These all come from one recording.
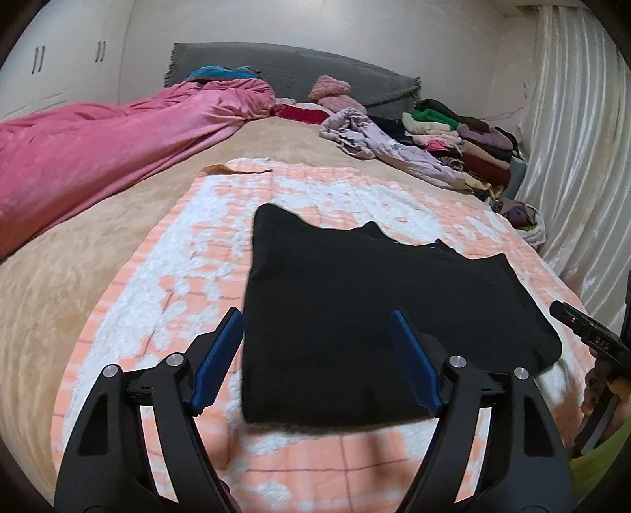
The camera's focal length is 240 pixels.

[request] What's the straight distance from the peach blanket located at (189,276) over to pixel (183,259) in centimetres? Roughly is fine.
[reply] 3
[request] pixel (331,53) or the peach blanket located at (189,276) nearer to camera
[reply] peach blanket located at (189,276)
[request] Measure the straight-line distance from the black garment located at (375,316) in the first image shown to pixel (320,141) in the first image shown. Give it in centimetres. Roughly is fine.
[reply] 91
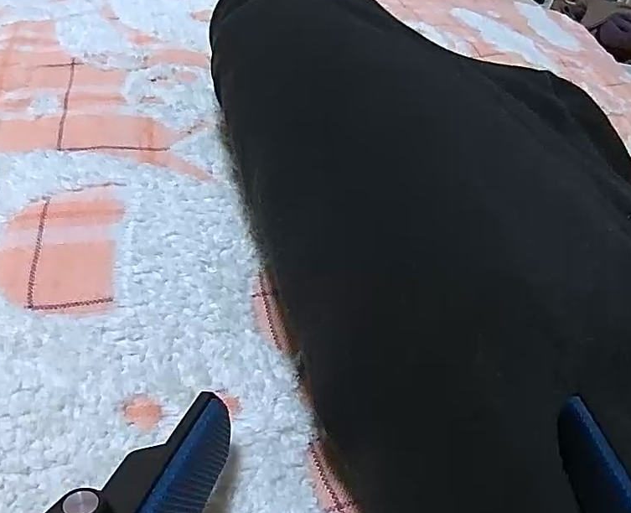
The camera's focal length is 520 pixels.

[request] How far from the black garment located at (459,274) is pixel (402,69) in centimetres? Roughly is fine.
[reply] 8
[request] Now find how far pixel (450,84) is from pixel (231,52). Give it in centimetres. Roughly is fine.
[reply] 9
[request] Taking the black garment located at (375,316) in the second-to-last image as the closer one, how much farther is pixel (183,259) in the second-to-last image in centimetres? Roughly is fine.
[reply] 4
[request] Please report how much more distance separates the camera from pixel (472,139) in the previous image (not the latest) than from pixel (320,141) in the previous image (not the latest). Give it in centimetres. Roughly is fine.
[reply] 48
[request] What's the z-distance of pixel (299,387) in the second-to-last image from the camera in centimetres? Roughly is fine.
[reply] 14
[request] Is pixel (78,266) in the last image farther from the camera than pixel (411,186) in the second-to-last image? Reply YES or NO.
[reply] NO
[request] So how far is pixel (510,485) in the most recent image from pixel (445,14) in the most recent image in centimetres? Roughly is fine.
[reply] 49
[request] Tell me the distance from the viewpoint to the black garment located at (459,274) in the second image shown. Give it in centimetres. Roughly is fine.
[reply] 11
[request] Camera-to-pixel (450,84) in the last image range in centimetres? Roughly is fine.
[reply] 16
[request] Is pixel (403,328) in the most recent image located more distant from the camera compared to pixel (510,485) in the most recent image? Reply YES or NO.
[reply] YES
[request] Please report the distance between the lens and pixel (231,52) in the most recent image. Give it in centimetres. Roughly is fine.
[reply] 20
